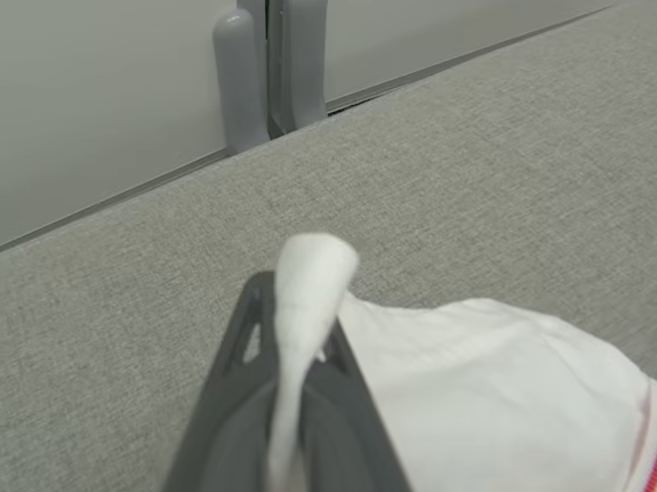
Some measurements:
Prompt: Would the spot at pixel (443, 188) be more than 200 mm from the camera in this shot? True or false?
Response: True.

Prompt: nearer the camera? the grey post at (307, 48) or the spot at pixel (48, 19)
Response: The spot at pixel (48, 19).

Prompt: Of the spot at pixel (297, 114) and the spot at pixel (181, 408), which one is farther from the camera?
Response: The spot at pixel (297, 114).

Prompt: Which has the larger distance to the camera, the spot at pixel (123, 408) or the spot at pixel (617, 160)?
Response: The spot at pixel (617, 160).

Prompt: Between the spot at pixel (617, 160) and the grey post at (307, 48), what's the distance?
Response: 340 mm.

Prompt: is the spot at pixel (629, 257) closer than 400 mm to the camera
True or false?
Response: True.

